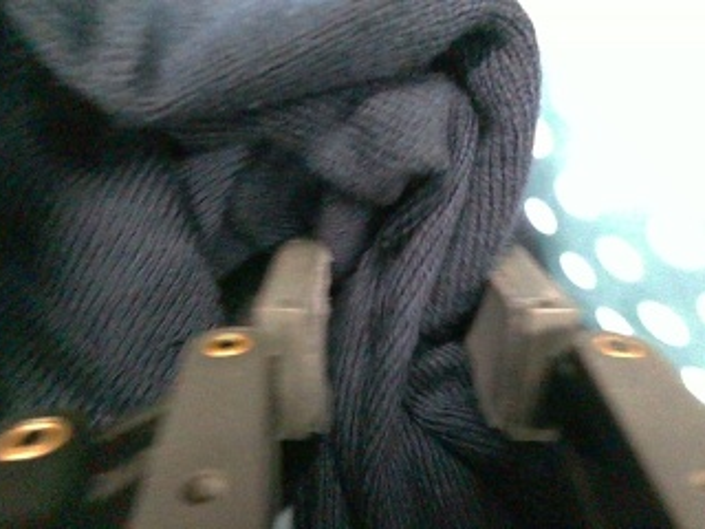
Q1. dist pixel (476, 479) to pixel (353, 338), in inches?
A1. about 1.4 in

Q2. what is distance between pixel (346, 38) and the scale seen at (559, 293)
Answer in inches.
A2. No scale in view, so I can't say.

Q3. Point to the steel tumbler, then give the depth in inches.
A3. I can't spot any steel tumbler.

Q4. Locate the knit cloth and estimate the distance from the camera (inches).
A4. (228, 109), 3.2 in

Q5. How far is pixel (351, 441) located from pixel (393, 336), in inches?
A5. about 0.9 in

